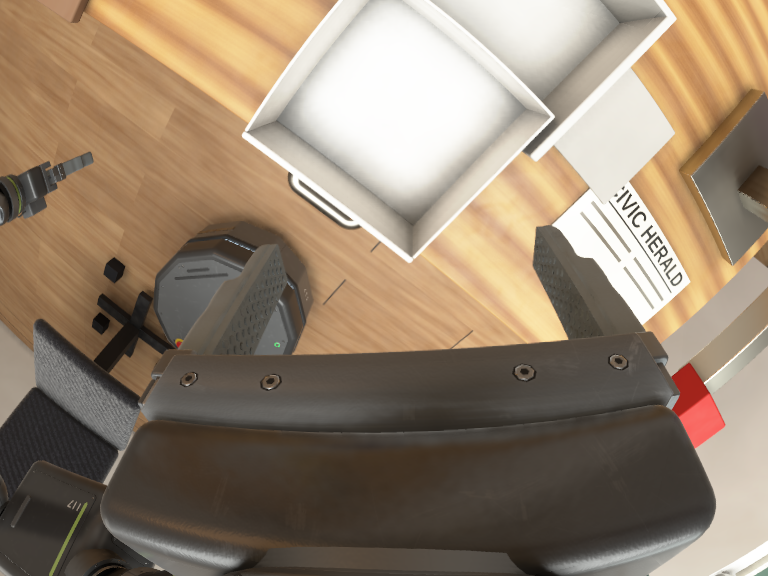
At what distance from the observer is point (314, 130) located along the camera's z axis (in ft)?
1.084

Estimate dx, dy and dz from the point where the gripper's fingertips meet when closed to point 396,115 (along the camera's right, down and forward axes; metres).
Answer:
(0.001, -0.139, 0.156)

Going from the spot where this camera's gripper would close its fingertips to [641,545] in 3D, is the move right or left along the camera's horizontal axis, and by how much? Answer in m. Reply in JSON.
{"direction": "right", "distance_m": 0.027}

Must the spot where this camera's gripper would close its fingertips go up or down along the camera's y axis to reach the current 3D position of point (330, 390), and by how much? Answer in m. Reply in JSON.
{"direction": "down", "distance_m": 0.034}

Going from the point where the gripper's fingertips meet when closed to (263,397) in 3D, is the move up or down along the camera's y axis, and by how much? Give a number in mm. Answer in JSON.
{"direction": "down", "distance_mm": 36}

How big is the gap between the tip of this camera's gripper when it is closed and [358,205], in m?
0.165

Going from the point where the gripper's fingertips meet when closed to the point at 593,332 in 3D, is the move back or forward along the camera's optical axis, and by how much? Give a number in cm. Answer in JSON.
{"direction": "back", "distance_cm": 6.4}

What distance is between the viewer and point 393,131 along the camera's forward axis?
1.071ft

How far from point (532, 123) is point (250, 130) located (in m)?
0.224

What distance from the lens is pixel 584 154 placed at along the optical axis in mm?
325

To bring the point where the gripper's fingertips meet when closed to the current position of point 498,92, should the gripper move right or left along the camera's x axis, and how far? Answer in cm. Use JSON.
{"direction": "right", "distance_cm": 9.2}

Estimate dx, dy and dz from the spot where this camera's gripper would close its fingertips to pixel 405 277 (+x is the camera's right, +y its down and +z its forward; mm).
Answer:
(62, -21, 1122)

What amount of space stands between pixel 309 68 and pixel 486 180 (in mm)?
178

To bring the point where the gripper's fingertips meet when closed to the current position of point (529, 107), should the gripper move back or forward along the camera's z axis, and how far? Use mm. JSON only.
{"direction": "forward", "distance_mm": 123}

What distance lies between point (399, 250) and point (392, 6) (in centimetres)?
21.5

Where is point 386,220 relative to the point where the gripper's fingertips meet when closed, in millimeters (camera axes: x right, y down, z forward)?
(-8, -45, 172)

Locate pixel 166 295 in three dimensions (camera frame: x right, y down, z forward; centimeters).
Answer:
(-69.2, 2.4, 108.3)

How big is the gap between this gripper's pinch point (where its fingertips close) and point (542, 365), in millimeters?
100

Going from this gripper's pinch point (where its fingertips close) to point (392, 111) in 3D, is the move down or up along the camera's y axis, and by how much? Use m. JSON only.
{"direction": "up", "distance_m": 0.143}

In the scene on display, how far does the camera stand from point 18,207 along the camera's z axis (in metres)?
0.361
